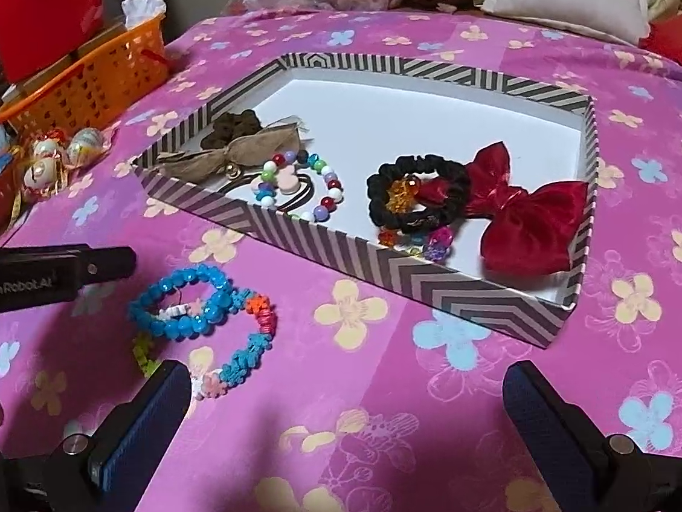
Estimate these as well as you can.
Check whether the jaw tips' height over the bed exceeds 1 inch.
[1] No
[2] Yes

[2]

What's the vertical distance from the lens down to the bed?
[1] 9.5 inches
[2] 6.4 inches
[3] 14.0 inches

[2]

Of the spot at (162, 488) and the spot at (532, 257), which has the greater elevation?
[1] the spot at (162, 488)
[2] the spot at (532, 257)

[2]

